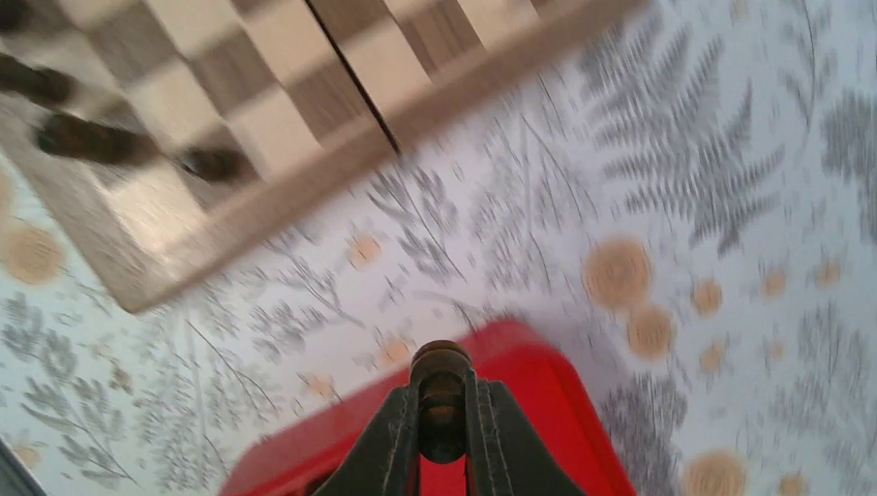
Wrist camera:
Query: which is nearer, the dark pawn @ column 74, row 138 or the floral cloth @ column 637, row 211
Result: The dark pawn
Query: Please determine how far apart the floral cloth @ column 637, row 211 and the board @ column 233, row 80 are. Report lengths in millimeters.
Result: About 214 millimeters
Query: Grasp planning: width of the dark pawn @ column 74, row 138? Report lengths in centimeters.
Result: About 1.5 centimeters
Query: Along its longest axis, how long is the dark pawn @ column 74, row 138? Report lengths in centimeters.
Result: About 3.8 centimeters
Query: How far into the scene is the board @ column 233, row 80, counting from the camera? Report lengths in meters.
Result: About 0.193 meters
